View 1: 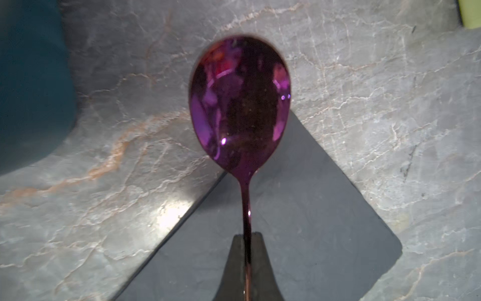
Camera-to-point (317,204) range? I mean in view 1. 147mm
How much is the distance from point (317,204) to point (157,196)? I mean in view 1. 130mm
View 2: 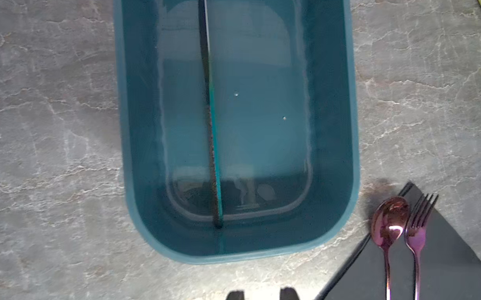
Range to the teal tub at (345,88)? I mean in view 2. 197mm
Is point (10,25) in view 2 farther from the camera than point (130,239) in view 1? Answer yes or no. yes
